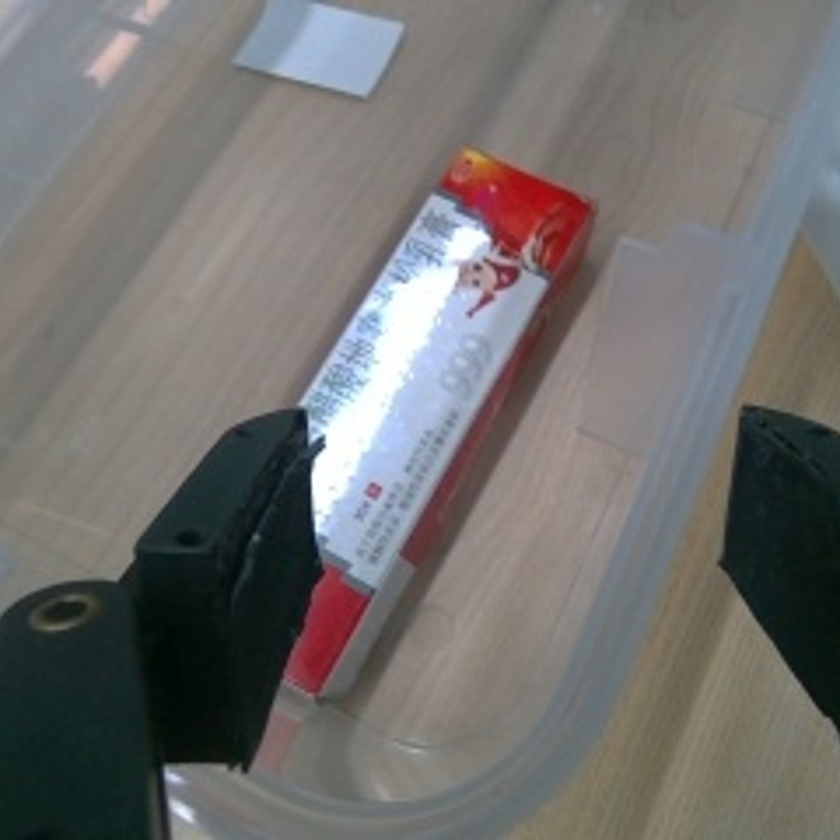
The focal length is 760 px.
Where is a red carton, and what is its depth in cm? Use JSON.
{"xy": [411, 383], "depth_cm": 18.6}
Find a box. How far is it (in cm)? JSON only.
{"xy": [50, 225], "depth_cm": 24.6}
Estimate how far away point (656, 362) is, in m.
0.214
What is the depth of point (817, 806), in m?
0.173
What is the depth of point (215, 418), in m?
0.218
